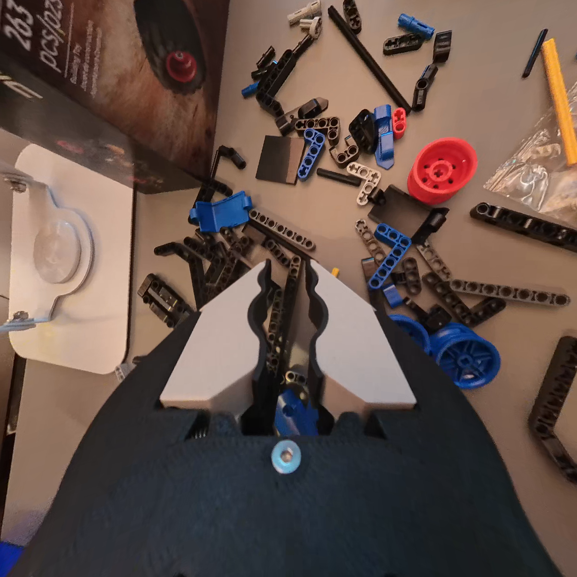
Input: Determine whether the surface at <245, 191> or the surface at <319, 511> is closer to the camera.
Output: surface at <319, 511>
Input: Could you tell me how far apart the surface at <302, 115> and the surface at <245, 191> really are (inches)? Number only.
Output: 2.6
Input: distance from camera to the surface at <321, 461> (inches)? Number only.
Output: 1.9
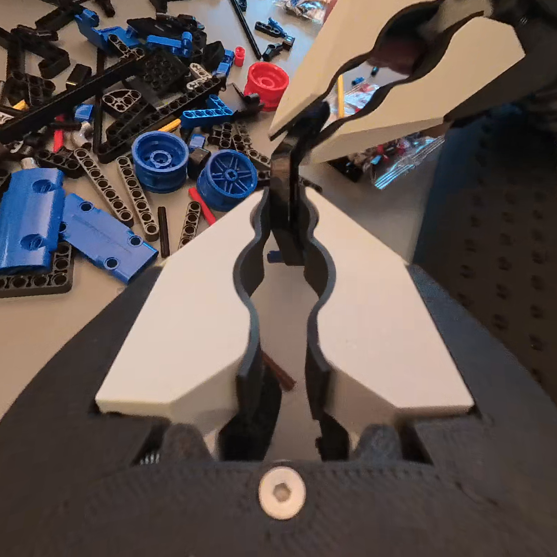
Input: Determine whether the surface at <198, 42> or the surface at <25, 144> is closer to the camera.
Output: surface at <25, 144>
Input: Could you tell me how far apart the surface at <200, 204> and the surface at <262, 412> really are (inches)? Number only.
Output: 4.6
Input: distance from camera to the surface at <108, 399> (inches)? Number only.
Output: 2.7
